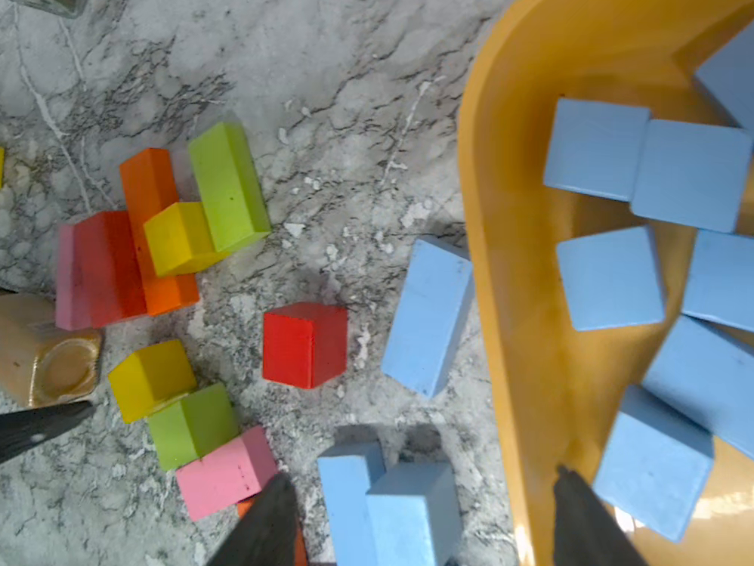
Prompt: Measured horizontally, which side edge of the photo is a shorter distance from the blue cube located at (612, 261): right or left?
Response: right

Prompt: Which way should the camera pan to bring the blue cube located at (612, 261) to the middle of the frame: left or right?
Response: right

